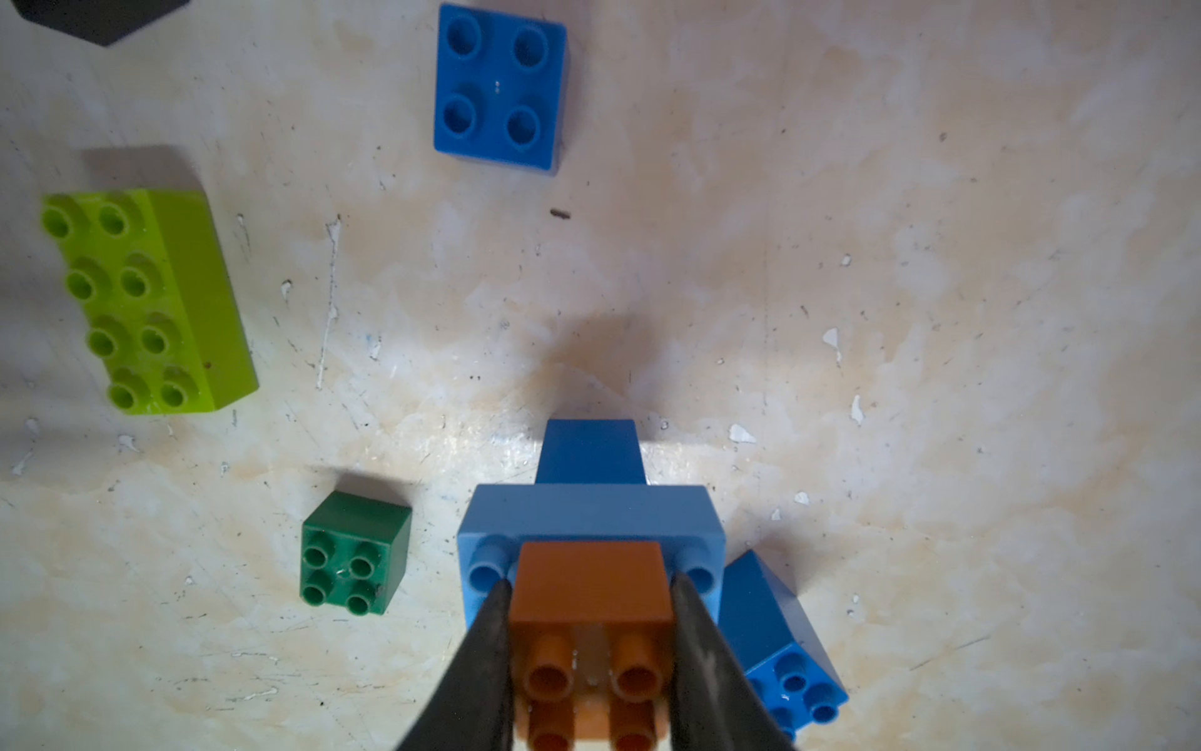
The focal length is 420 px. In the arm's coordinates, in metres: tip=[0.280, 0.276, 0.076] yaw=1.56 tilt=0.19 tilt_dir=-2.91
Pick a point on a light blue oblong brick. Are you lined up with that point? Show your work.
Light blue oblong brick: pixel (588, 514)
Where the gripper would land: (589, 601)
Gap right in the image: about -0.001 m
Gap up in the image: about 0.013 m
Image right, in the arm's axes = (cos(yaw), sin(yaw)) = (cos(1.56), sin(1.56)) = (0.011, 1.000)
Image up, in the arm's axes = (-sin(yaw), cos(yaw)) = (-1.000, 0.011)
Move = gap right * image right + gap up * image up = -0.001 * (0.011, 1.000) + 0.013 * (-1.000, 0.011) = (-0.013, -0.001) m
Target = tip + move = (0.280, 0.276) + (-0.013, -0.001) = (0.267, 0.275) m
Length of the move = sqrt((-0.013)^2 + (-0.001)^2) = 0.013 m
Lined up (within 0.02 m)? 0.013 < 0.02, so yes
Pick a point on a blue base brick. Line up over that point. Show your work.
Blue base brick: pixel (589, 451)
Where the gripper would land: (589, 601)
Gap right in the image: about -0.002 m
Gap up in the image: about 0.012 m
Image right, in the arm's axes = (cos(yaw), sin(yaw)) = (cos(1.56), sin(1.56)) = (0.011, 1.000)
Image up, in the arm's axes = (-sin(yaw), cos(yaw)) = (-1.000, 0.011)
Move = gap right * image right + gap up * image up = -0.002 * (0.011, 1.000) + 0.012 * (-1.000, 0.011) = (-0.012, -0.002) m
Target = tip + move = (0.280, 0.276) + (-0.012, -0.002) = (0.268, 0.274) m
Length of the move = sqrt((-0.012)^2 + (-0.002)^2) = 0.012 m
Lined up already (within 0.02 m)? 0.012 < 0.02, so yes
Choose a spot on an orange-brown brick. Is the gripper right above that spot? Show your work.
Orange-brown brick: pixel (591, 571)
Where the gripper would land: (589, 601)
Gap right in the image: about 0.001 m
Gap up in the image: about 0.012 m
Image right, in the arm's axes = (cos(yaw), sin(yaw)) = (cos(1.56), sin(1.56)) = (0.011, 1.000)
Image up, in the arm's axes = (-sin(yaw), cos(yaw)) = (-1.000, 0.011)
Move = gap right * image right + gap up * image up = 0.001 * (0.011, 1.000) + 0.012 * (-1.000, 0.011) = (-0.012, 0.001) m
Target = tip + move = (0.280, 0.276) + (-0.012, 0.001) = (0.268, 0.277) m
Length of the move = sqrt((-0.012)^2 + 0.001^2) = 0.012 m
Lined up (within 0.02 m)? 0.012 < 0.02, so yes
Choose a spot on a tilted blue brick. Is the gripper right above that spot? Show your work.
Tilted blue brick: pixel (772, 624)
Where the gripper would land: (589, 601)
Gap right in the image: about 0.059 m
Gap up in the image: about -0.042 m
Image right, in the arm's axes = (cos(yaw), sin(yaw)) = (cos(1.56), sin(1.56)) = (0.011, 1.000)
Image up, in the arm's axes = (-sin(yaw), cos(yaw)) = (-1.000, 0.011)
Move = gap right * image right + gap up * image up = 0.059 * (0.011, 1.000) + (-0.042) * (-1.000, 0.011) = (0.043, 0.059) m
Target = tip + move = (0.280, 0.276) + (0.043, 0.059) = (0.323, 0.335) m
Length of the move = sqrt(0.043^2 + 0.059^2) = 0.073 m
Lined up (within 0.02 m)? 0.073 >= 0.02, so no
